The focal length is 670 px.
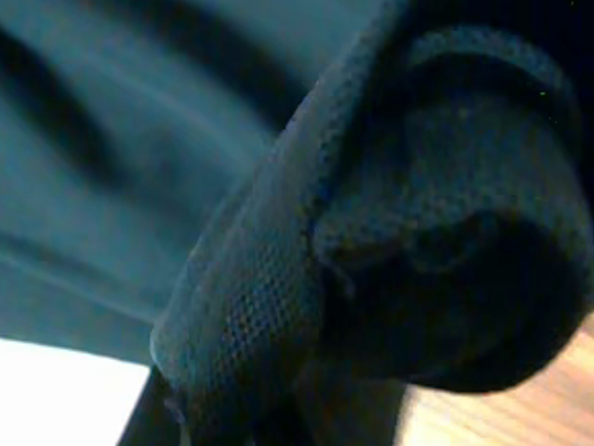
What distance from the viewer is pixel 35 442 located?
0.820 feet

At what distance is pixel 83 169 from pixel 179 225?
3.6 centimetres

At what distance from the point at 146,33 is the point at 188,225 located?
62mm

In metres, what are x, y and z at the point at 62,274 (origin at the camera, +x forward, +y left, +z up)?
(0.225, 0.081, -0.018)

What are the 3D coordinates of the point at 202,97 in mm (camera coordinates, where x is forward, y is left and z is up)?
(204, 30, 39)

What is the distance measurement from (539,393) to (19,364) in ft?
0.587

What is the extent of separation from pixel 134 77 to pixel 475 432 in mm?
157

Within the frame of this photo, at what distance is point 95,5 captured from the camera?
0.200 m

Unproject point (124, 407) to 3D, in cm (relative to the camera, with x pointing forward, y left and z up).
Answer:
(24.1, 6.3, -6.7)

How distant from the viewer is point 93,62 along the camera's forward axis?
0.668 ft

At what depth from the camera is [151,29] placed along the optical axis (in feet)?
0.662

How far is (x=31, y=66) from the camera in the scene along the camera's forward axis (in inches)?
8.06

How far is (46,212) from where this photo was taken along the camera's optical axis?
8.51 inches

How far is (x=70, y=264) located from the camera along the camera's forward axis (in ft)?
0.732

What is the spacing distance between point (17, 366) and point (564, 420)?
187 mm

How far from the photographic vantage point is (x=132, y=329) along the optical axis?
23.0 cm

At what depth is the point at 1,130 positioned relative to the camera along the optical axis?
207mm
